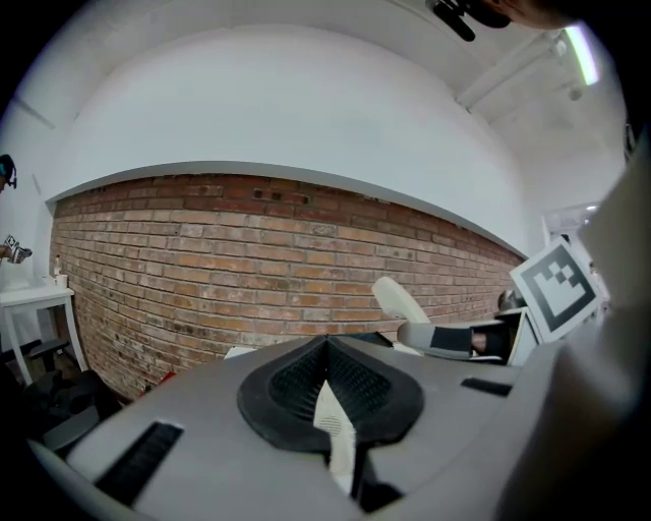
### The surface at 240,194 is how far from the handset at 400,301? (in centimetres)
66.8 centimetres

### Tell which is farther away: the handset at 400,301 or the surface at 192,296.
the surface at 192,296

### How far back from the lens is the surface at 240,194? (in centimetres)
55.7 centimetres

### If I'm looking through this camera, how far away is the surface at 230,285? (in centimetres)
54.5 centimetres

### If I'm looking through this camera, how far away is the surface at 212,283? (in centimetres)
52.8 centimetres

